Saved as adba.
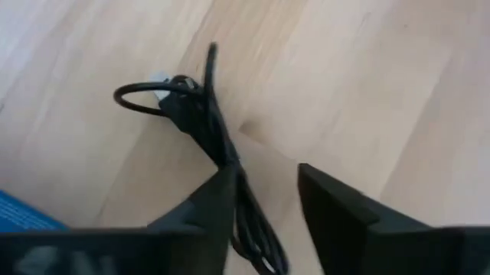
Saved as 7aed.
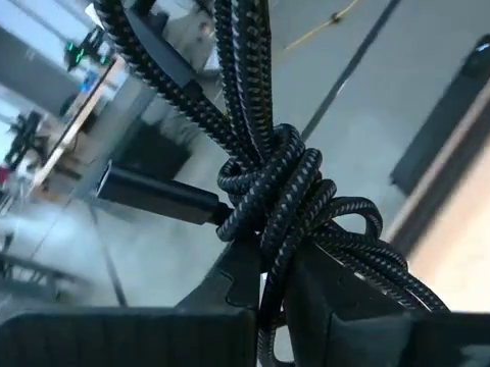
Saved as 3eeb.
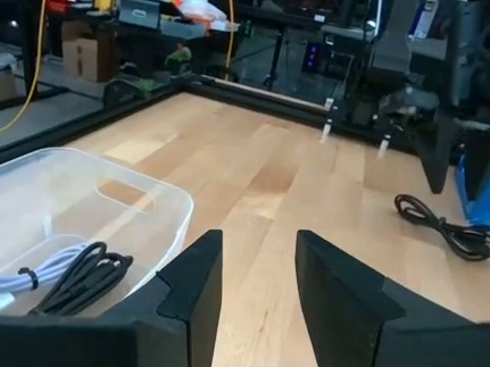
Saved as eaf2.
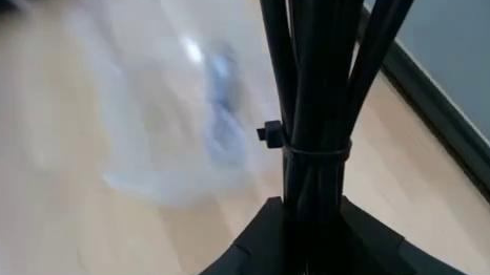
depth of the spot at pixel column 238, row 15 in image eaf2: 37.4cm
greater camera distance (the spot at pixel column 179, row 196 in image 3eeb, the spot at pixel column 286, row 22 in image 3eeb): the spot at pixel column 286, row 22 in image 3eeb
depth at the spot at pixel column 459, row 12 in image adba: 15.4cm
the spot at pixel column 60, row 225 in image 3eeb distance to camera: 33.2cm
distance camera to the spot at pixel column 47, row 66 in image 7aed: 387.9cm
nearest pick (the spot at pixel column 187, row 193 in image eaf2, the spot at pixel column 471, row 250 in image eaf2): the spot at pixel column 471, row 250 in image eaf2
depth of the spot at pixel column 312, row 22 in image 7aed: 258.1cm
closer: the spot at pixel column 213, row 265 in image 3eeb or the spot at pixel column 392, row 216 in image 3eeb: the spot at pixel column 213, row 265 in image 3eeb
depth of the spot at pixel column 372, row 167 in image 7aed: 162.5cm
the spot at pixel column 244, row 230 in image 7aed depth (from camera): 9.5cm
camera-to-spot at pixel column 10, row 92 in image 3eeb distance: 264.6cm
